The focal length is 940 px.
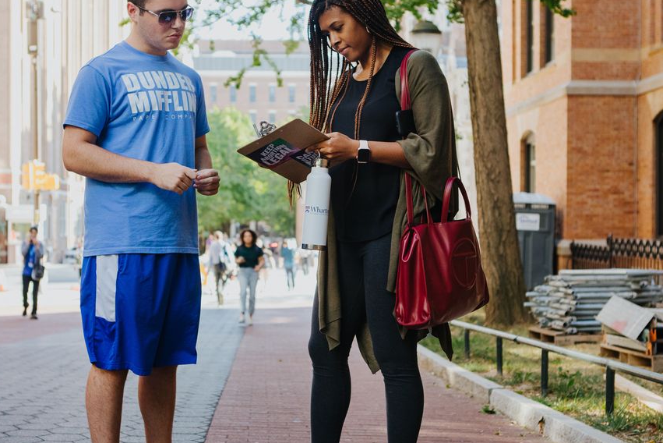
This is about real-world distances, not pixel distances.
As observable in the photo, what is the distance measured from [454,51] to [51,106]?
29664mm

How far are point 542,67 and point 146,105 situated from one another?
1964 centimetres

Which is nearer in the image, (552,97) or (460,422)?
(460,422)

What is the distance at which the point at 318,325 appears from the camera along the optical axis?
3790 mm

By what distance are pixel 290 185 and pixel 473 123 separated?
355 inches

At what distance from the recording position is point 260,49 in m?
23.0

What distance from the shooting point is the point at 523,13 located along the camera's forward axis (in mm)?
24074

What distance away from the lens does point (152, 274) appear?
366cm

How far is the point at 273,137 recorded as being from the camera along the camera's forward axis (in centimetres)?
339

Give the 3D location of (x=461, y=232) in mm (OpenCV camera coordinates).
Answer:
(499, 41, 3629)

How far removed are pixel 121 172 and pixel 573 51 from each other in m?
17.6

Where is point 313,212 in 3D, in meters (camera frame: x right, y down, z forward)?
(-0.07, -0.03, 3.54)

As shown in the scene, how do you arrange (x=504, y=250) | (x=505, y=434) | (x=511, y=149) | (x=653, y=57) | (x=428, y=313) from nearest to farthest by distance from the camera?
(x=428, y=313) → (x=505, y=434) → (x=504, y=250) → (x=653, y=57) → (x=511, y=149)

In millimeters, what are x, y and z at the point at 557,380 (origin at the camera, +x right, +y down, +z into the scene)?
(1742, 1230, 7304)

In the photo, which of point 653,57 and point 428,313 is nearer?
point 428,313

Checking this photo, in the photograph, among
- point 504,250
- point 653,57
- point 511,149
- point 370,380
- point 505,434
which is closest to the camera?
point 505,434

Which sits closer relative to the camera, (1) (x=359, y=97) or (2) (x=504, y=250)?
(1) (x=359, y=97)

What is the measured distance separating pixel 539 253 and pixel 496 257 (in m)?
6.59

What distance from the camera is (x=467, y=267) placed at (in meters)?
3.63

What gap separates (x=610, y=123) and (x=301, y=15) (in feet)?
25.2

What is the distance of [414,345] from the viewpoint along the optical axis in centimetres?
368

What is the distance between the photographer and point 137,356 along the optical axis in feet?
11.8

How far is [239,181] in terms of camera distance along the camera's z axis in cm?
7333
